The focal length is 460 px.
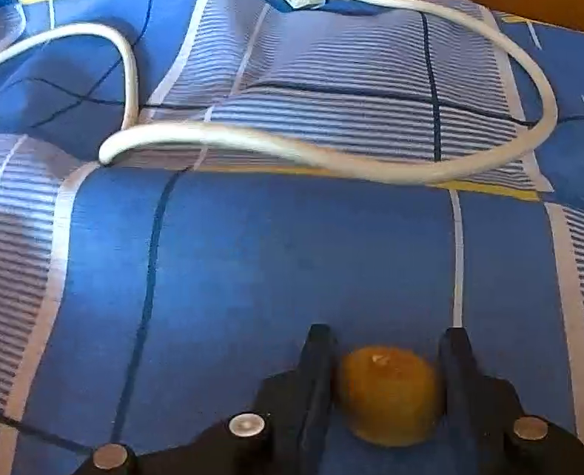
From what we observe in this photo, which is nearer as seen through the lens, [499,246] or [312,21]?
[499,246]

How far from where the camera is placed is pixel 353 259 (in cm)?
13.9

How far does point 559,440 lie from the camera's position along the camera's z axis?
6.4 centimetres

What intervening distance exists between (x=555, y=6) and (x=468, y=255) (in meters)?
0.227

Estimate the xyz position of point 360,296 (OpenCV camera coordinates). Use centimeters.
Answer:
(2.0, 1.8, 13.3)

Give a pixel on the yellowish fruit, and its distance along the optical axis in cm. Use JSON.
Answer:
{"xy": [388, 395], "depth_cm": 10.1}

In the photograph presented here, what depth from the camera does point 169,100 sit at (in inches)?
7.93

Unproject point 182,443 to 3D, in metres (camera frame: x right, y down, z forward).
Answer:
(-0.032, 0.055, 0.113)

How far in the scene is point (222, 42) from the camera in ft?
0.697

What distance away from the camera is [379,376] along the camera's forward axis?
0.104 meters

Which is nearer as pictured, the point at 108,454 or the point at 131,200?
the point at 108,454

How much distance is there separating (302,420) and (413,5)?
0.221 m

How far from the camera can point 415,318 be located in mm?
128

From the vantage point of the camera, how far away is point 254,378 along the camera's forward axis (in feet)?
0.399

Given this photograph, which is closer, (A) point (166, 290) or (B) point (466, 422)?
(B) point (466, 422)

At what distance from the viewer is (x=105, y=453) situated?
7.3 centimetres

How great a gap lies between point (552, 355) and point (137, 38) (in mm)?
257

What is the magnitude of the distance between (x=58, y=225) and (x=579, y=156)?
0.206 metres
